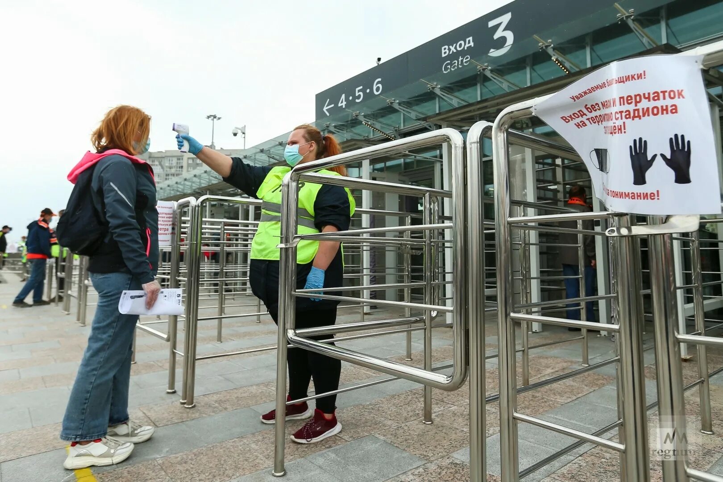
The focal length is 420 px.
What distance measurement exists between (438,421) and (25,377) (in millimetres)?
3250

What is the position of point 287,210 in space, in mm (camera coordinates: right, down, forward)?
(-345, -142, 1953)

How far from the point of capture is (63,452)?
2059mm

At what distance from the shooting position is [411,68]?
6445mm

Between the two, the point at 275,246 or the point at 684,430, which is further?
the point at 275,246

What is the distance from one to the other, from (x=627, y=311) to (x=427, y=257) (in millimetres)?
1615

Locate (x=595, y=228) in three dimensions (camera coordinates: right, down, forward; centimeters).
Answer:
(239, -13, 430)

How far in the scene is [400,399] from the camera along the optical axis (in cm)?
278

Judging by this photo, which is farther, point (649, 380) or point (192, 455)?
point (649, 380)

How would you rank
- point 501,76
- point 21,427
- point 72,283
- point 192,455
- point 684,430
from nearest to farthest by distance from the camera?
point 684,430, point 192,455, point 21,427, point 501,76, point 72,283

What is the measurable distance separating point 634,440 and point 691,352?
379 centimetres

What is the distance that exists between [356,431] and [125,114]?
6.73 feet

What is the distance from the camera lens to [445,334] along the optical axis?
517 centimetres

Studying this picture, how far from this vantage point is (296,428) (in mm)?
2320

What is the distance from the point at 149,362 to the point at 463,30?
5440mm

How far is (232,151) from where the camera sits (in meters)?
31.1

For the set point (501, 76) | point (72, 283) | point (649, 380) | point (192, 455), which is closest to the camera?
point (192, 455)

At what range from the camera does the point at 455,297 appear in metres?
1.25

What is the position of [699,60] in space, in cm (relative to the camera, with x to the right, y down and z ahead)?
(73, -39, 91)

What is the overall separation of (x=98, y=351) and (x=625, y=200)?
215cm

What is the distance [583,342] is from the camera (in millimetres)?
3219

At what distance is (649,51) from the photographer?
12.9ft

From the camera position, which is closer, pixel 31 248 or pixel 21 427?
pixel 21 427
